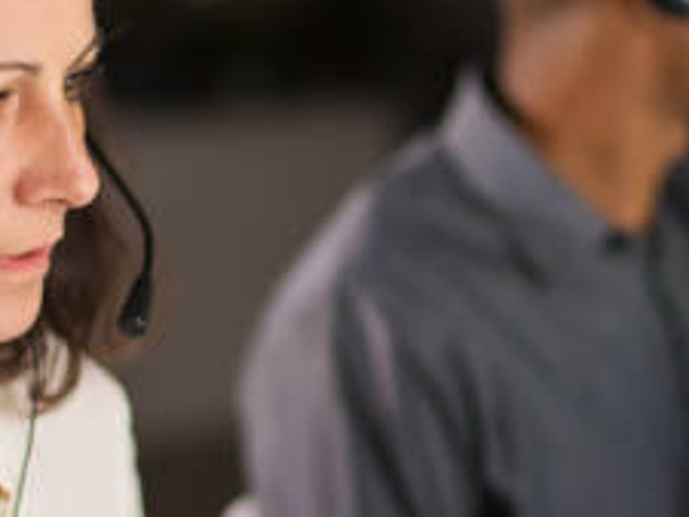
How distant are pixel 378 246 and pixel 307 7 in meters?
4.64

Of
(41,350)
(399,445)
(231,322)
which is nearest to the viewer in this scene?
(41,350)

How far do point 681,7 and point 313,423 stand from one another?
537mm

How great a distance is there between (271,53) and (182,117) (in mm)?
550

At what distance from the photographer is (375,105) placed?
20.6ft

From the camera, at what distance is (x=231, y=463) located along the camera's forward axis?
18.0ft

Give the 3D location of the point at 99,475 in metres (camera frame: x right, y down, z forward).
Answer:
(-0.17, 0.15, 1.34)

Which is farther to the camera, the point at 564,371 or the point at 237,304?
the point at 237,304

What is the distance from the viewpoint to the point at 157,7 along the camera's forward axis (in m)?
6.16

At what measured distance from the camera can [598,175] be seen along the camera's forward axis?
1951mm

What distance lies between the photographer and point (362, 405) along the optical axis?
173 centimetres

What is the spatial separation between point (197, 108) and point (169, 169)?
12.0 inches

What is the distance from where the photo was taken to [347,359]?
68.5 inches

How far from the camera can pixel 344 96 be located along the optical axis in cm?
624

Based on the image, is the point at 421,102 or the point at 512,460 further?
the point at 421,102

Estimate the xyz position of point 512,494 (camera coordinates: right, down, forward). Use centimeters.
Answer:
(15, 21, 174)

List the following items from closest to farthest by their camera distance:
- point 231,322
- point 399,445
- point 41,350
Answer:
point 41,350, point 399,445, point 231,322

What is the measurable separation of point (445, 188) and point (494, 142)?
0.07 metres

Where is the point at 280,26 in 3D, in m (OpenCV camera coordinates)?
(-0.20, -0.73, 6.28)

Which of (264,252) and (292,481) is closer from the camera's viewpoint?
(292,481)

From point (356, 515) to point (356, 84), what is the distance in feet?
15.6

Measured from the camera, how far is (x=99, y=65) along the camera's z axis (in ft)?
3.98

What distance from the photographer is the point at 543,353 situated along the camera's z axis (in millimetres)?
1810
